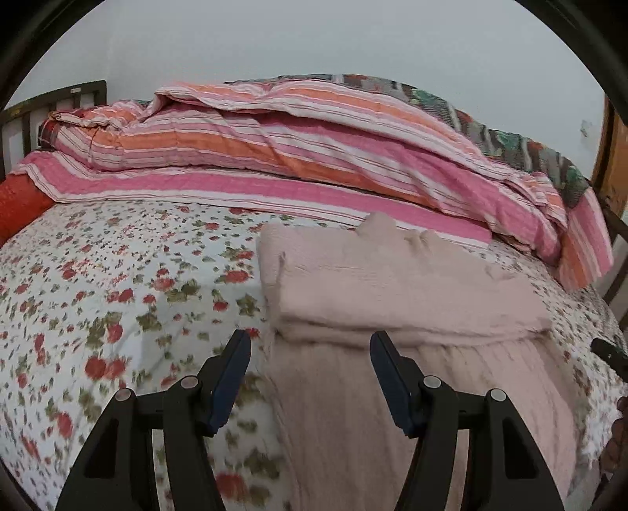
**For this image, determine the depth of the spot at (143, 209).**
303 mm

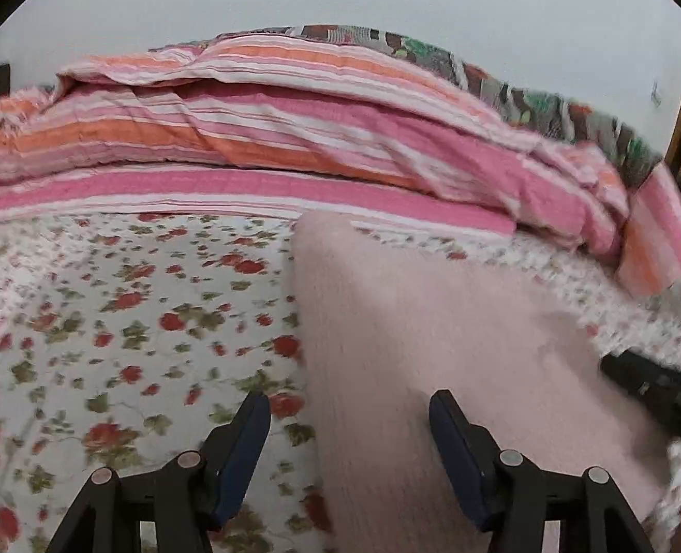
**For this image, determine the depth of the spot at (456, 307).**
193 mm

